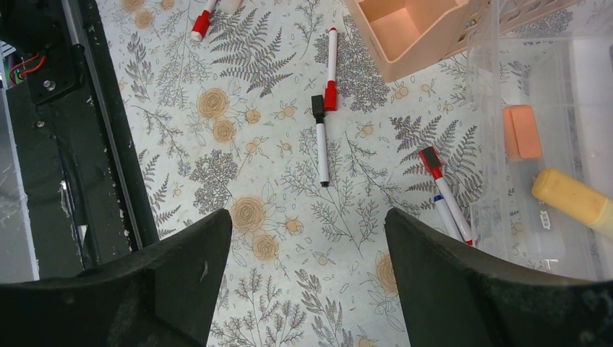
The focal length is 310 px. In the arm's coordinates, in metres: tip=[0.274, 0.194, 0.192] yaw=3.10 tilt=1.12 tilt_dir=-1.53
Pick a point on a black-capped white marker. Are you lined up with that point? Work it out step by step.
Black-capped white marker: pixel (318, 97)
Going straight down, the gripper lands at: (338, 235)
Gap right in the image ≈ -0.018 m
Gap up in the image ≈ 0.152 m
Image right, in the arm's axes = (cos(yaw), sin(yaw)) = (cos(3.10), sin(3.10)) = (-0.999, 0.042)
Image up, in the arm's axes = (-sin(yaw), cos(yaw)) = (-0.042, -0.999)
Move = gap right * image right + gap up * image up = -0.018 * (-0.999, 0.042) + 0.152 * (-0.042, -0.999) = (0.012, -0.153) m
Goal = tip + move = (0.274, 0.194) + (0.012, -0.153) = (0.286, 0.041) m
Distance to move = sqrt(0.012^2 + (-0.153)^2) = 0.153 m
Lined up (within 0.02 m)? 0.153 >= 0.02, so no
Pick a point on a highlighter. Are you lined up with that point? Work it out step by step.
Highlighter: pixel (558, 189)
Going straight down, the gripper lands at: (338, 235)
Gap right in the image ≈ 0.157 m
Gap up in the image ≈ 0.024 m
Image right, in the arm's axes = (cos(yaw), sin(yaw)) = (cos(3.10), sin(3.10)) = (-0.999, 0.042)
Image up, in the arm's axes = (-sin(yaw), cos(yaw)) = (-0.042, -0.999)
Move = gap right * image right + gap up * image up = 0.157 * (-0.999, 0.042) + 0.024 * (-0.042, -0.999) = (-0.158, -0.017) m
Goal = tip + move = (0.274, 0.194) + (-0.158, -0.017) = (0.116, 0.177) m
Distance to move = sqrt((-0.158)^2 + (-0.017)^2) = 0.159 m
Lined up (within 0.02 m)? 0.159 >= 0.02, so no
